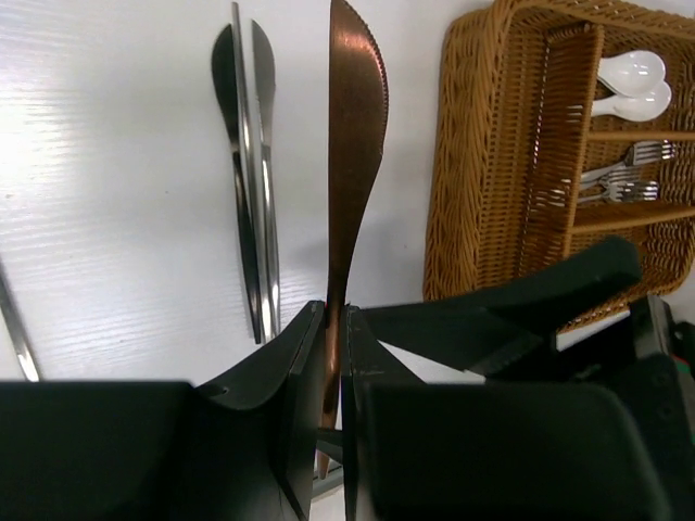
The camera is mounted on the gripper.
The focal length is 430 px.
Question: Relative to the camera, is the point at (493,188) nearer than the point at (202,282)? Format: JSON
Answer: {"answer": false}

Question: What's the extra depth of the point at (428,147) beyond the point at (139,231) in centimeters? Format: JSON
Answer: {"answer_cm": 9.4}

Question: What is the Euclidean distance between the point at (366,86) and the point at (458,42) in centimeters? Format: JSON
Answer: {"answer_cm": 25.8}

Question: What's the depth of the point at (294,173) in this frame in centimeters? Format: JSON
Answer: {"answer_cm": 30.1}

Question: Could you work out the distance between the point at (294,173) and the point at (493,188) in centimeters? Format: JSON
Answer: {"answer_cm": 19.8}

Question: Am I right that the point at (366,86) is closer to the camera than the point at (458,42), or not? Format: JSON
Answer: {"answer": true}

